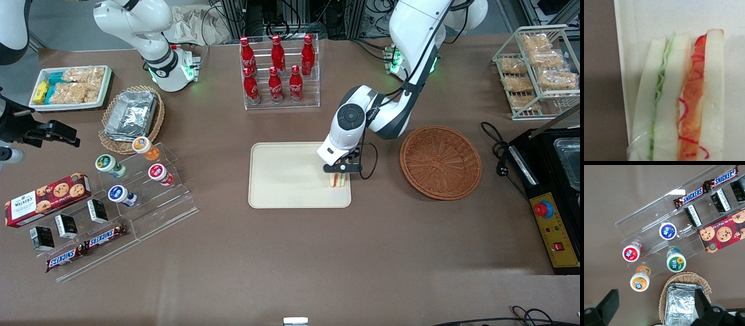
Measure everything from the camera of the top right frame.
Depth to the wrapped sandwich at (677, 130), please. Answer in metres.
That's 0.122 metres.
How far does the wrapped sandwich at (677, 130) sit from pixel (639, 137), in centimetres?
It's about 2.1 centimetres.
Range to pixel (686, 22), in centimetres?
About 19.1 centimetres.
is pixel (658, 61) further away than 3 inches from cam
yes
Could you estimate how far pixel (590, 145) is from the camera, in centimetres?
22.5 centimetres from the camera.
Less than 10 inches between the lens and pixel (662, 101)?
yes
